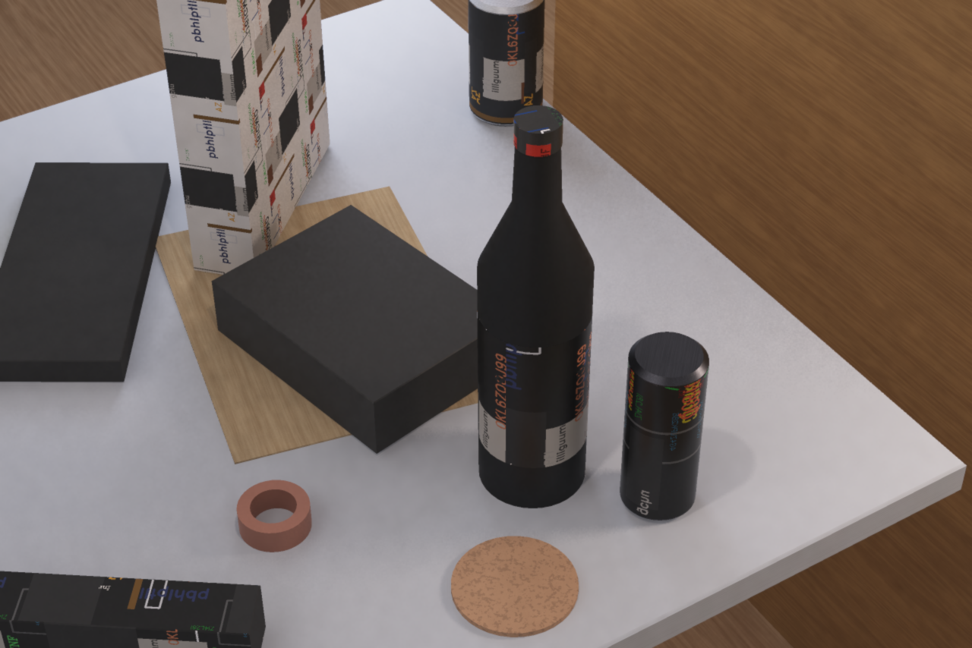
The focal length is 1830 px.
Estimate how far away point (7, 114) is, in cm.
275.4
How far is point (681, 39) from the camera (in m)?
1.75
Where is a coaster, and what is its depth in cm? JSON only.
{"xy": [514, 586], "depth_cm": 121.3}
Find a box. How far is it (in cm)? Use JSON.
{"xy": [356, 325], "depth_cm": 134.0}
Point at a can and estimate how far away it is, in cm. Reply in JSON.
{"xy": [663, 425], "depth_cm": 119.9}
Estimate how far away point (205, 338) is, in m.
1.41
